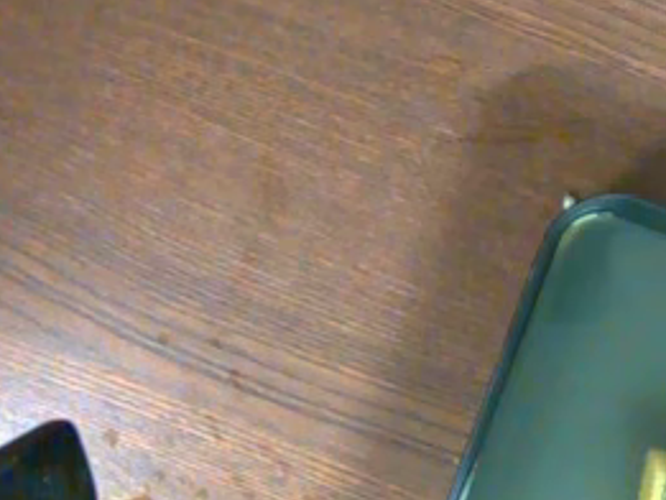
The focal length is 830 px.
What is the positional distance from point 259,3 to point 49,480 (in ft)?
0.831

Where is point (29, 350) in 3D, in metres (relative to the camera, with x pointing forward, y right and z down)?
(0.352, -0.113, 0.037)

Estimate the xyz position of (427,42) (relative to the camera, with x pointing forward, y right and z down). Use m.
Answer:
(0.309, 0.036, -0.079)

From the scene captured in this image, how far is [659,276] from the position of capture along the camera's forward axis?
293 millimetres

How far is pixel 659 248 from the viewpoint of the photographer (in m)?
0.292

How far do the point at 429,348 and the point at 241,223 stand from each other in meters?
0.086

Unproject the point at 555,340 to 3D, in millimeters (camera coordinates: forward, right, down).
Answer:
(303, 82, 34)

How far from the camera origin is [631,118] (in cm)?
29.5

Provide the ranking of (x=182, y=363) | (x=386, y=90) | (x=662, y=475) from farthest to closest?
(x=182, y=363)
(x=386, y=90)
(x=662, y=475)

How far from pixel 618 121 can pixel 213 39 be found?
6.22 inches

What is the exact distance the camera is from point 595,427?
303 millimetres

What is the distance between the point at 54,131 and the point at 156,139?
0.040 metres

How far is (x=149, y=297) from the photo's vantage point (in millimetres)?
340

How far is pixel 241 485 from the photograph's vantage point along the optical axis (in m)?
0.338

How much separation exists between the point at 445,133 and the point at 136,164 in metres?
0.119

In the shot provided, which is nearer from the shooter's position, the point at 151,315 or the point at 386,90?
the point at 386,90

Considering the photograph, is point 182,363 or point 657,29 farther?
point 182,363

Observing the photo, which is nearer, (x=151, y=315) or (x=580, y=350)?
(x=580, y=350)

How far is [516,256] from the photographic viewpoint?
1.012 feet

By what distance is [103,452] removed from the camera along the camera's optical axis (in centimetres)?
34.9

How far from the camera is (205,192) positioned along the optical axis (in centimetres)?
33.2

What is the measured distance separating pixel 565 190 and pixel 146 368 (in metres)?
0.174

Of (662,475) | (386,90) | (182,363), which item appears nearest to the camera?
(662,475)
